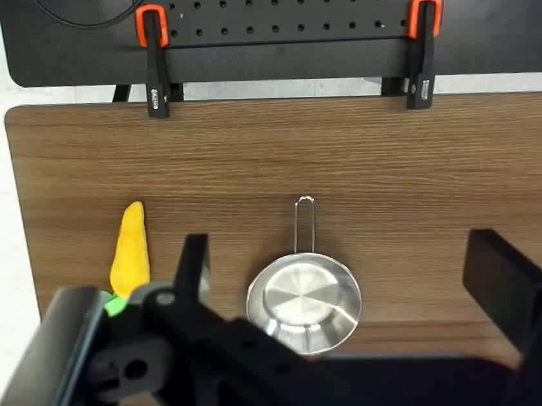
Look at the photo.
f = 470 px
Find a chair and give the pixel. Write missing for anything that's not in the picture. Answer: missing
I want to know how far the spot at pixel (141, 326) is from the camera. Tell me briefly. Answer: Approximately 4.4 in.
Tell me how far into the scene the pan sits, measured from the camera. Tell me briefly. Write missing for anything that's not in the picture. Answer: 23.1 in.
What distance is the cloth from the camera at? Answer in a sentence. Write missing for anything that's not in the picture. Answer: missing
